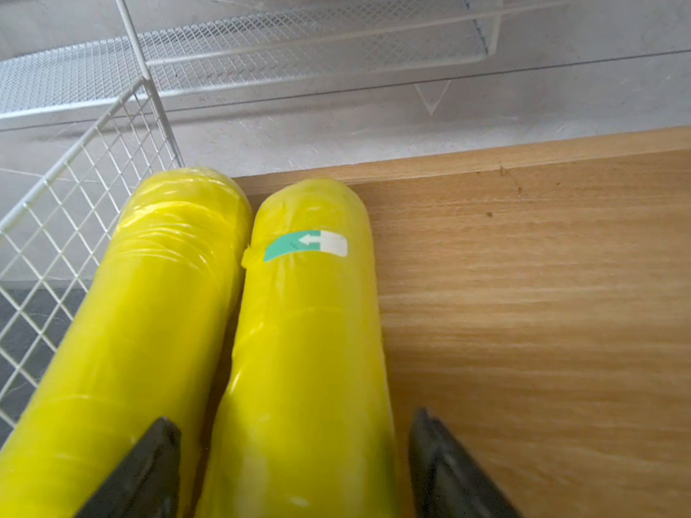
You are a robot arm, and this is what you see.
### The yellow roll at pixel (131, 370), left of the hand or right of it?
Left.

### i need the depth for the yellow roll at pixel (131, 370)
Approx. 4 inches.

